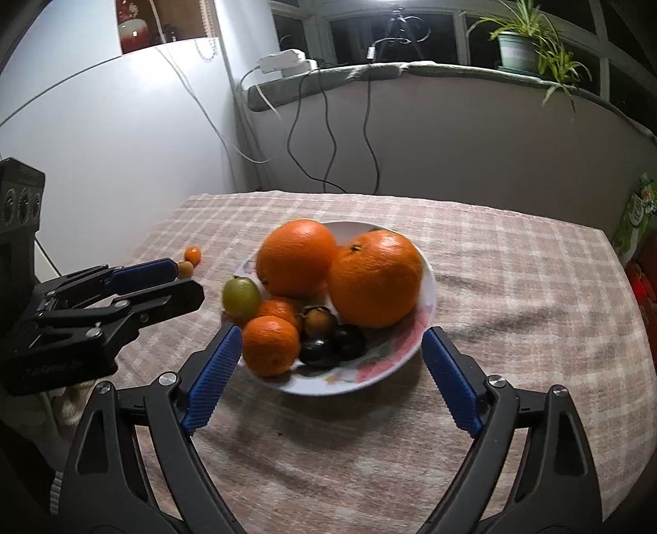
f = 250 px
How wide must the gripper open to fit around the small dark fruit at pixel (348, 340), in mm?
Approximately 24 mm.

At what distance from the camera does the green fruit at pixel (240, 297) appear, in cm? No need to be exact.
Approximately 18 cm.

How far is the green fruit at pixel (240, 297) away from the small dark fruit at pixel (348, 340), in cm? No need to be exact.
roughly 9 cm

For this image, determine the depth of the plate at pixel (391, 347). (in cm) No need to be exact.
It's about 16 cm away.

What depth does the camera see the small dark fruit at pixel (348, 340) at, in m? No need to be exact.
0.17 m or so.

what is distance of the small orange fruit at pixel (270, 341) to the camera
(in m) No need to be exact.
Close to 0.14 m.

